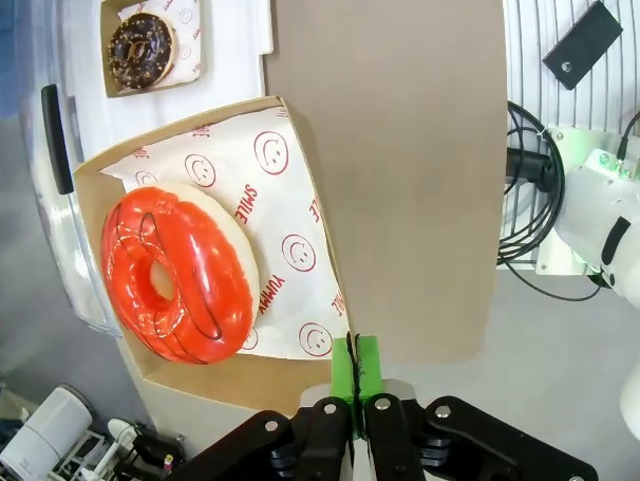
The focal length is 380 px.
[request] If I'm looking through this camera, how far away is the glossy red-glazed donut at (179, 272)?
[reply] 148 millimetres
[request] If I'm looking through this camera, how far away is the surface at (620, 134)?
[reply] 440 millimetres
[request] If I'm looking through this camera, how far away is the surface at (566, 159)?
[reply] 468 millimetres
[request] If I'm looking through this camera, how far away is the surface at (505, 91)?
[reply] 353 millimetres
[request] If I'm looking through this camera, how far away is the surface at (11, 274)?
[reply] 1947 millimetres
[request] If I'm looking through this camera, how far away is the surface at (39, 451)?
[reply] 1823 millimetres
